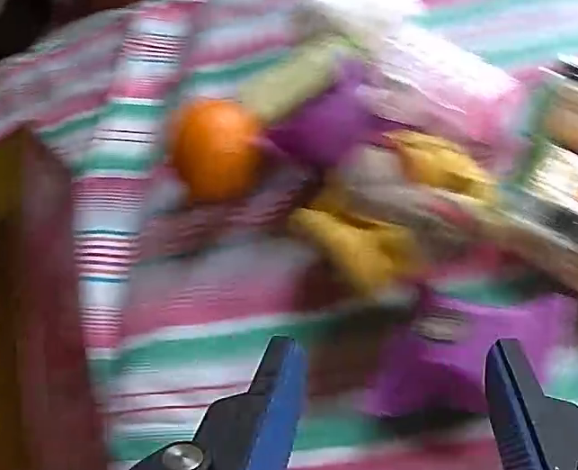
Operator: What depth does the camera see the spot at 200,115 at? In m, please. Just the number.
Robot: 0.263
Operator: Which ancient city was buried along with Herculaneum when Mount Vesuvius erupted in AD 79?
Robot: Pompeii was buried in that eruption.
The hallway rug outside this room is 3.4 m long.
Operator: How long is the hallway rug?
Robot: 3.4 m
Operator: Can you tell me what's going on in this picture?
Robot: A blurry view past two dark gripper fingers shows a jumble of colorful items lying on a patterned cloth.
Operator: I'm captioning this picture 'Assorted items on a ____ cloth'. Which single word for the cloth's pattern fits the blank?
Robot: Striped
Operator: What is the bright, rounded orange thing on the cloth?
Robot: A round orange object, possibly a fruit
